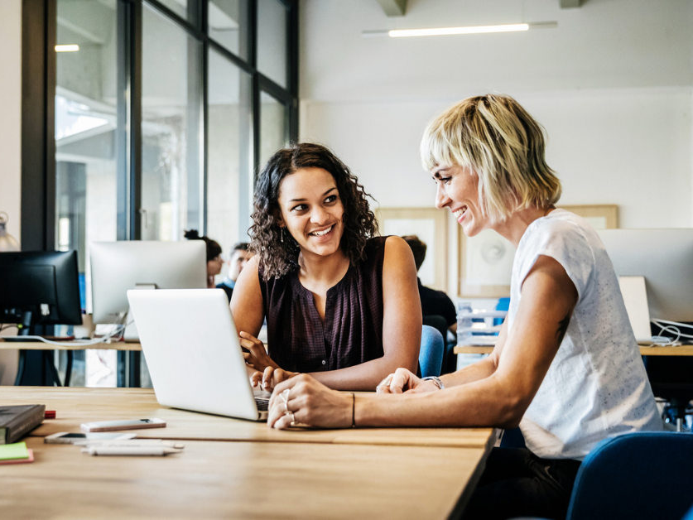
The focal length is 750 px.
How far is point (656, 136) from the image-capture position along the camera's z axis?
23.7 feet

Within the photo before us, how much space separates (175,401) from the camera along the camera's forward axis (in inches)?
58.1

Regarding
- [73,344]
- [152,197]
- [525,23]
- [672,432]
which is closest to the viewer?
[672,432]

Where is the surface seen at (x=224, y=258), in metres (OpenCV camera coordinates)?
(-1.10, -0.01, 6.68)

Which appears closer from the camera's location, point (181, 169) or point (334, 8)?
point (181, 169)

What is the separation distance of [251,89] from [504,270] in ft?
9.86

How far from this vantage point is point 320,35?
7650 mm

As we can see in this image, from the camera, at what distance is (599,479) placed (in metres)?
1.12

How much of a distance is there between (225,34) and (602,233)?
413 centimetres

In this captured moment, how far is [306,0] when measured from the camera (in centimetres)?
767

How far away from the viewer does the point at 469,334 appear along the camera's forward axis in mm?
3369

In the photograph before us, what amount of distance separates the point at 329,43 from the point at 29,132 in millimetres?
4414

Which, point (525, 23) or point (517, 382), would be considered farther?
point (525, 23)

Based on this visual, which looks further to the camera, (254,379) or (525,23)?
(525,23)

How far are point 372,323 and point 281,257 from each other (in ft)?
0.98

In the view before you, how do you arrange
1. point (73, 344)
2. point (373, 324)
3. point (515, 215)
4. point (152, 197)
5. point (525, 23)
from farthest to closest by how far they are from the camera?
point (525, 23) > point (152, 197) > point (73, 344) > point (373, 324) > point (515, 215)

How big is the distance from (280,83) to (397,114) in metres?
1.24

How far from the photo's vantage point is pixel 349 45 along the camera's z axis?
7.56m

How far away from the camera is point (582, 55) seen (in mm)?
7145

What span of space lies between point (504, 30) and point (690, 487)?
5720mm

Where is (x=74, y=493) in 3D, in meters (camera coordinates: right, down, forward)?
(-0.32, 0.28, 0.87)

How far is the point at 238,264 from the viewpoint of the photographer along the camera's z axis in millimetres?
5066

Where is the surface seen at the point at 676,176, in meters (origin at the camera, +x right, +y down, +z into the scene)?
(3.08, -0.78, 7.18)
